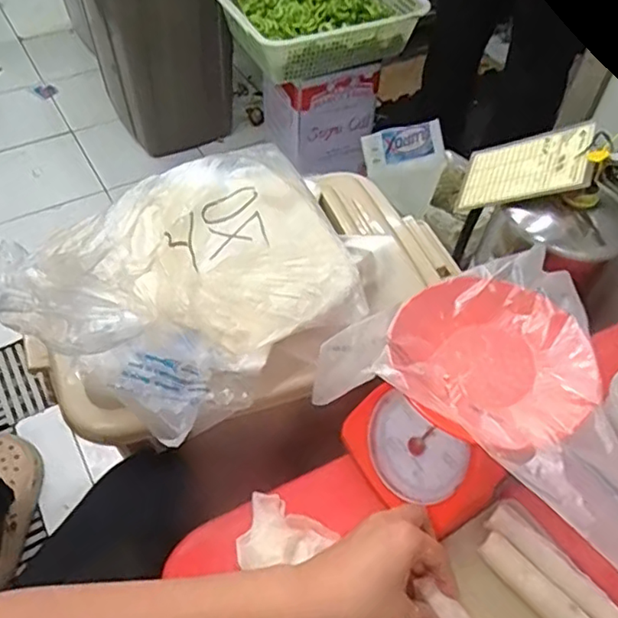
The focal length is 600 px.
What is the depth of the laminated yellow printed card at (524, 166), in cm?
77.4
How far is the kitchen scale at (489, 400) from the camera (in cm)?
55.3
